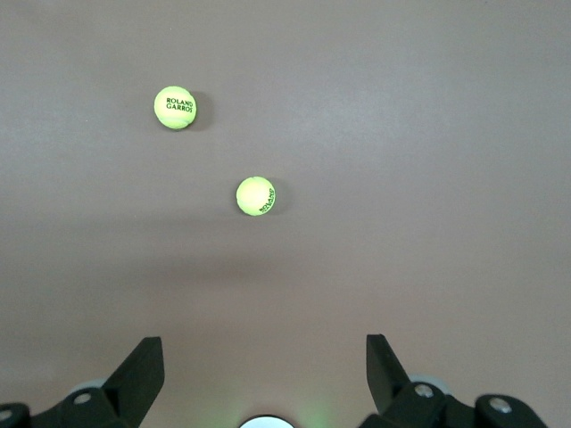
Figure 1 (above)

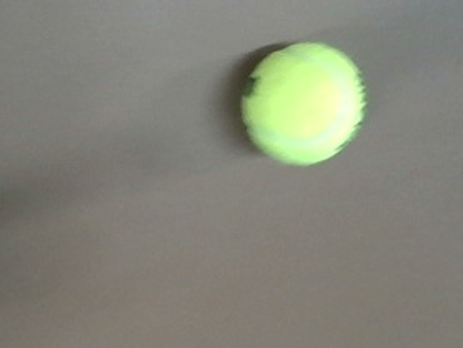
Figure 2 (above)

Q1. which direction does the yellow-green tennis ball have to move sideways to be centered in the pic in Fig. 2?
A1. left

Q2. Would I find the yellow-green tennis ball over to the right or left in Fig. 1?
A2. left

